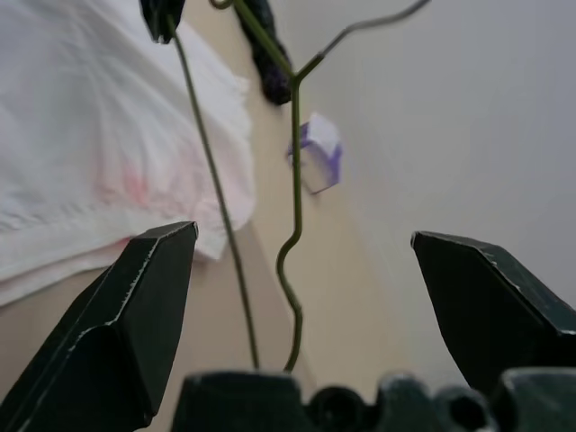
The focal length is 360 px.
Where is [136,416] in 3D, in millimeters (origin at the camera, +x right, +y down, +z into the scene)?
(-28, 38, 67)

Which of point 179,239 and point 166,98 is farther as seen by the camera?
point 166,98

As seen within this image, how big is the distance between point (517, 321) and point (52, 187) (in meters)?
0.273

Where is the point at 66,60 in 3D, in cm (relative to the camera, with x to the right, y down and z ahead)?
(-18.4, -12.9, 29.4)

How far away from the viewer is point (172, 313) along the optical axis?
79mm

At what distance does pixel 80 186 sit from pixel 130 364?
0.240 m

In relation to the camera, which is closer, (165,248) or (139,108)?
(165,248)

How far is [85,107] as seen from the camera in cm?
29.1

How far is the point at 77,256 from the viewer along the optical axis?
24.1 cm

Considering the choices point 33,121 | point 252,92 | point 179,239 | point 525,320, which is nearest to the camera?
point 525,320

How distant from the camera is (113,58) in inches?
13.27

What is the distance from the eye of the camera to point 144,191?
0.305 m

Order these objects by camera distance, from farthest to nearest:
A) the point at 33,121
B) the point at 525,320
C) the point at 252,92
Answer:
the point at 252,92
the point at 33,121
the point at 525,320

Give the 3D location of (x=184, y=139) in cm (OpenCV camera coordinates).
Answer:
(-10.8, -8.1, 37.9)

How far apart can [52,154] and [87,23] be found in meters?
0.154

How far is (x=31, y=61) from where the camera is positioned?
0.268m

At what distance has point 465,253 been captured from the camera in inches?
3.02

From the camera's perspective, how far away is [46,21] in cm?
29.3

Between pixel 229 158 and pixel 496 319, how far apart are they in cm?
38.3

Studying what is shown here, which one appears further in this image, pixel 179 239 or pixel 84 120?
pixel 84 120

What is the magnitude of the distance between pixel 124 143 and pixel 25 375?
292mm

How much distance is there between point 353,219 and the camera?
0.777 meters

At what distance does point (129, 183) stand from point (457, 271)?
277mm
